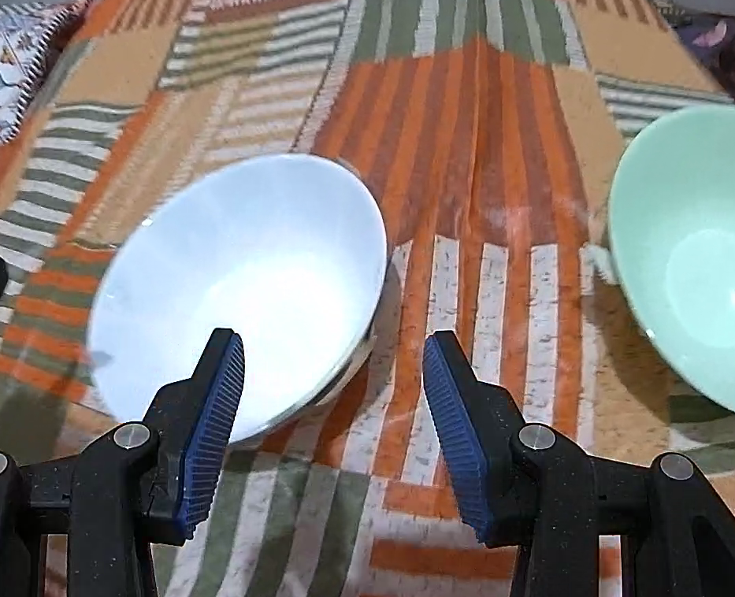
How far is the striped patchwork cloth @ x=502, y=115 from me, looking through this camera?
Relative to the camera, the striped patchwork cloth @ x=502, y=115 sits at a depth of 26.9 centimetres.
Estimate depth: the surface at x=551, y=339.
The range from the camera to the surface at x=551, y=339 is 19.6 centimetres.
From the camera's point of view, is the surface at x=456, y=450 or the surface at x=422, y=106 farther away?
Between the surface at x=456, y=450 and the surface at x=422, y=106, the one that lies farther from the camera is the surface at x=422, y=106.
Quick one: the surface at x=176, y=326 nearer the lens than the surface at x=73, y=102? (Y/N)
Y.
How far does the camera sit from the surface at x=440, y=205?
The camera depth at the surface at x=440, y=205 is 23.3 centimetres.
